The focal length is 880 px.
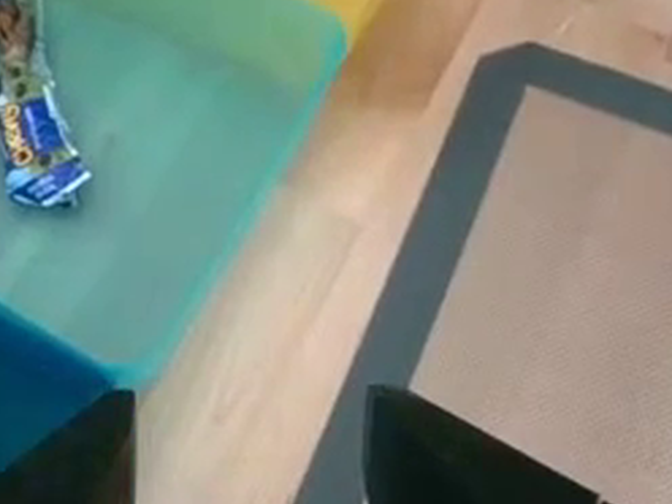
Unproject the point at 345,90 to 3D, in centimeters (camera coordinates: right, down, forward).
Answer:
(0.2, -8.1, 45.7)

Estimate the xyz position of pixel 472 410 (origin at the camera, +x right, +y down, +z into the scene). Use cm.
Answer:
(5.6, 6.8, 39.8)

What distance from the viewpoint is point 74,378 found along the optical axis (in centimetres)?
32.9

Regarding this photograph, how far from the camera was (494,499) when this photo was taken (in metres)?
0.08

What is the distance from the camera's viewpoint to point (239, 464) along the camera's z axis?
0.37 m

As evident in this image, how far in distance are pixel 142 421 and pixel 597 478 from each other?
19.2cm

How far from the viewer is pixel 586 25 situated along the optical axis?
494 millimetres

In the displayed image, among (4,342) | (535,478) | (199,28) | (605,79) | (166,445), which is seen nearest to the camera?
(535,478)

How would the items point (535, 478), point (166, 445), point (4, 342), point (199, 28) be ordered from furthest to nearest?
point (199, 28) > point (166, 445) > point (4, 342) > point (535, 478)

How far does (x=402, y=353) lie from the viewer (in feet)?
1.32

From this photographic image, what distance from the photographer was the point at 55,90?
1.410 feet

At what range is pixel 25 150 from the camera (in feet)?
1.29

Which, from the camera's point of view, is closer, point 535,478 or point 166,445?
point 535,478

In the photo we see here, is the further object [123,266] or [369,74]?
[369,74]

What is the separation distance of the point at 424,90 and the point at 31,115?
0.646 ft

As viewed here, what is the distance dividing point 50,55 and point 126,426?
15.31 inches

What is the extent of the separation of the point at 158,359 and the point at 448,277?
0.455 ft

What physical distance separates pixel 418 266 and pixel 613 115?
132 mm

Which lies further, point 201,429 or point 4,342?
point 201,429

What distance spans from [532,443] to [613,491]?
0.04m

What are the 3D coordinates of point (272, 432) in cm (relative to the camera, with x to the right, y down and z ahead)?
(-2.8, 7.7, 37.9)

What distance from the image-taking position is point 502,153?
17.88 inches

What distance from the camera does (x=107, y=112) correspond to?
430 mm
